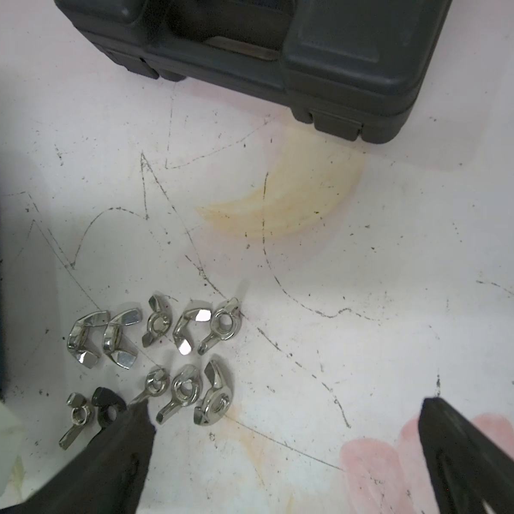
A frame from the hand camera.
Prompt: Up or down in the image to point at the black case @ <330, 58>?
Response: up

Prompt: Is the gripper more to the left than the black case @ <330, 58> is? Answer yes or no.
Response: yes

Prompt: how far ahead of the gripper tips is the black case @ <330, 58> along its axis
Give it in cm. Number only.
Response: 9.9

